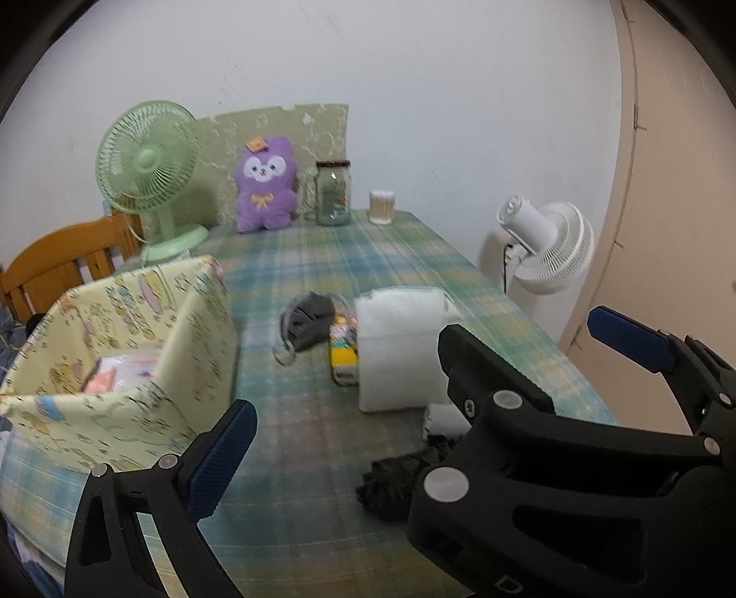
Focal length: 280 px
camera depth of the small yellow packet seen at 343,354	22.8 cm
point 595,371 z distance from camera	97.7 cm
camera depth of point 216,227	59.0 cm
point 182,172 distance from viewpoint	38.4 cm
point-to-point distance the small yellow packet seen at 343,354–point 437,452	10.8 cm
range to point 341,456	18.2 cm
